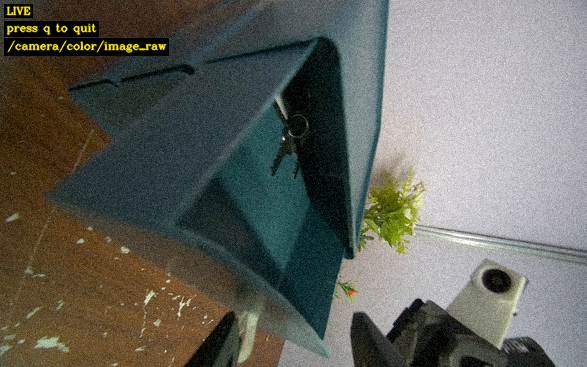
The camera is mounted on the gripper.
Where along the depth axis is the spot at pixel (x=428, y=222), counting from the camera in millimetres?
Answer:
764
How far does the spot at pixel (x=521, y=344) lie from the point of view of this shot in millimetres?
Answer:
236
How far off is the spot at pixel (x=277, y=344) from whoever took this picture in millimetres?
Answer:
636
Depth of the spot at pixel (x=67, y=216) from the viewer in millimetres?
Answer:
178
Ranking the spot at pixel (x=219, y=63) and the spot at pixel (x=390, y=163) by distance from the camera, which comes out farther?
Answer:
spot at pixel (x=390, y=163)
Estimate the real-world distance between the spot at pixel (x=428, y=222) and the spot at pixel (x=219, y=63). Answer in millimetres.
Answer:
869
